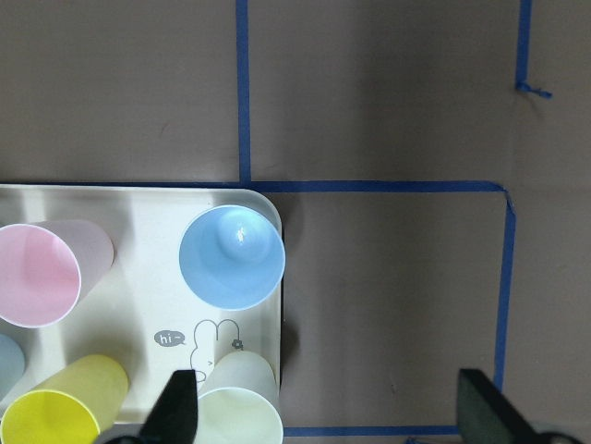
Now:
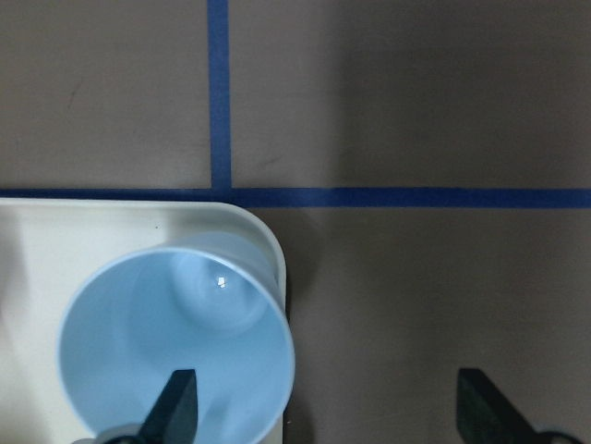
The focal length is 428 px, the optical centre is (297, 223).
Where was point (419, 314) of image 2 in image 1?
[359, 254]
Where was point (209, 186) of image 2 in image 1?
[238, 180]
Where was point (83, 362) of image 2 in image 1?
[184, 262]
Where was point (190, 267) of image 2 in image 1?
[228, 226]
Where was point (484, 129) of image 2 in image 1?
[392, 147]
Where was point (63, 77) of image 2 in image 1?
[158, 120]
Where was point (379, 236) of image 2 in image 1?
[335, 208]
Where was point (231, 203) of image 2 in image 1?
[250, 189]
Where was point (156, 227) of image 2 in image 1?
[208, 203]
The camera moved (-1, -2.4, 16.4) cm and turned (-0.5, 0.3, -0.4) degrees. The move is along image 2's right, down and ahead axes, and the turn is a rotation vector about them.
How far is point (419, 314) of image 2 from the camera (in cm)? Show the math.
Same point in image 1: (359, 254)
Lens distortion: small
With the camera's turn undone = (359, 254) rotated by (0.5, -0.3, 0.4) degrees = (356, 251)
Shift in x = 356 - 419 = -63 px
Pixels from centre = 356 - 297 = 59 px
Depth = (focal length * move right - pixels from centre * move ahead) / shift = (428 * (-1) - 59 * 16.4) / (-63) = (-428 - 967.6) / (-63) = -1395.6 / (-63) = 22.2 cm
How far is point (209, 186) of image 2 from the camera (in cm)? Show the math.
Same point in image 1: (238, 180)
Lens distortion: small
With the camera's turn undone = (238, 180) rotated by (0.5, -0.3, 0.4) degrees = (236, 176)
Shift in x = 236 - 209 = 27 px
Pixels from centre = 236 - 297 = -61 px
Depth = (focal length * move right - pixels from centre * move ahead) / shift = (428 * (-1) - (-61) * 16.4) / 27 = (-428 - (-1000.4)) / 27 = 572.4 / 27 = 21.2 cm
